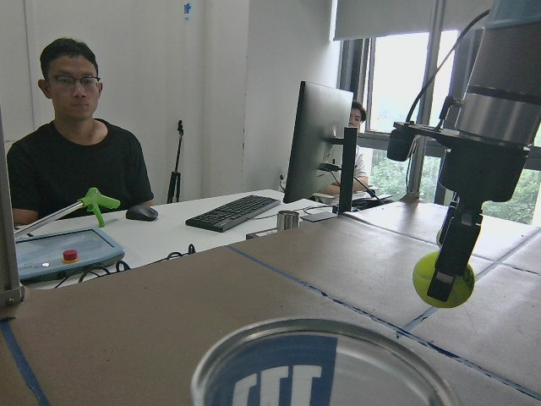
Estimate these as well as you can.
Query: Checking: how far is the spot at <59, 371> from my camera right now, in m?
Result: 0.424 m
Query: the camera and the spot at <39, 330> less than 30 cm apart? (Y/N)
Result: N
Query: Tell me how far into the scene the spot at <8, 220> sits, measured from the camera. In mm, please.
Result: 518 mm
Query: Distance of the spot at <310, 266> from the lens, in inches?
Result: 29.3 in
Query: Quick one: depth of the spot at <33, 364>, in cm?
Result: 43.3 cm
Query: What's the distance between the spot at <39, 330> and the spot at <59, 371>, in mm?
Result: 98 mm
